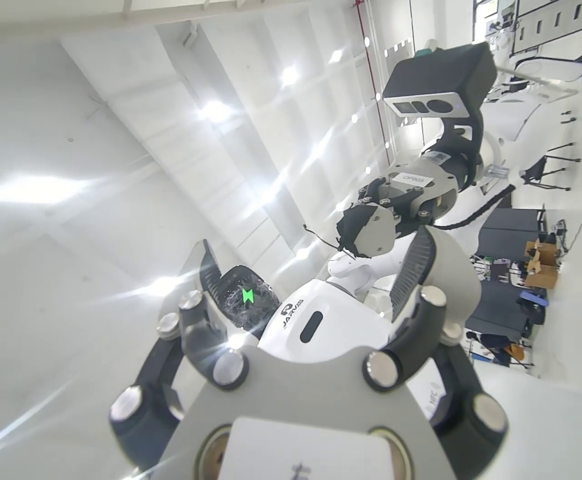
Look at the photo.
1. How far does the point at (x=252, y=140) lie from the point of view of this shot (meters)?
4.862 meters.
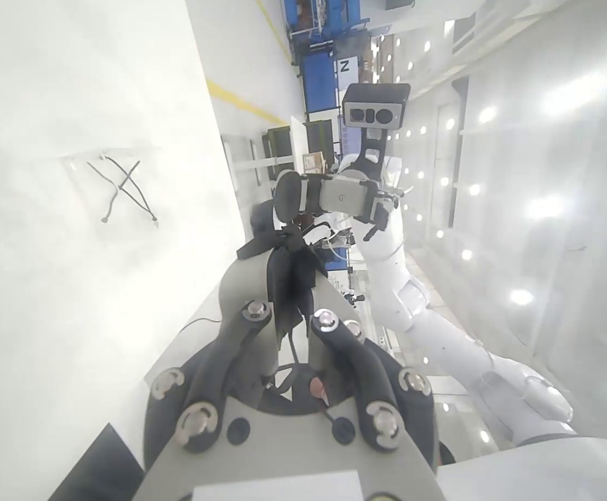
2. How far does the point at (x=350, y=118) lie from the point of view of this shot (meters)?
0.286 meters.
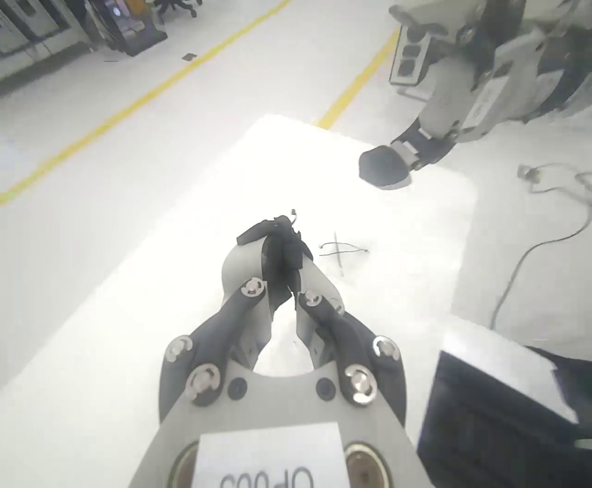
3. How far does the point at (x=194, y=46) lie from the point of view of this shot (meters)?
2.120 meters.
